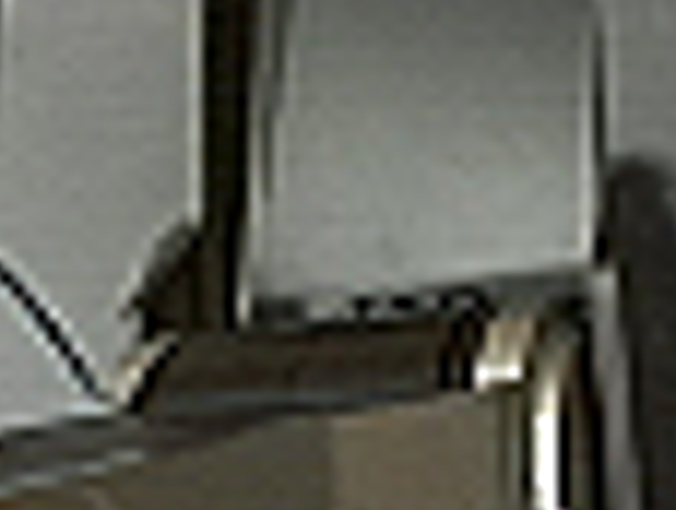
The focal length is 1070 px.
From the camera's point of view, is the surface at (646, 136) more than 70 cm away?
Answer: No.
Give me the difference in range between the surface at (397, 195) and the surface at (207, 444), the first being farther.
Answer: by 27.7 cm
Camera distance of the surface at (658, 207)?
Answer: About 40.0 cm from the camera.
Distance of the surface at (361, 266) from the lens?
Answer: Roughly 50.0 cm.
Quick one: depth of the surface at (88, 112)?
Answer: It's about 55.5 cm away.
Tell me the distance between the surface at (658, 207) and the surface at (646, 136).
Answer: Straight line: 2.9 cm.
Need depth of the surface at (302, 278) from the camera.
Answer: Around 51.4 cm.
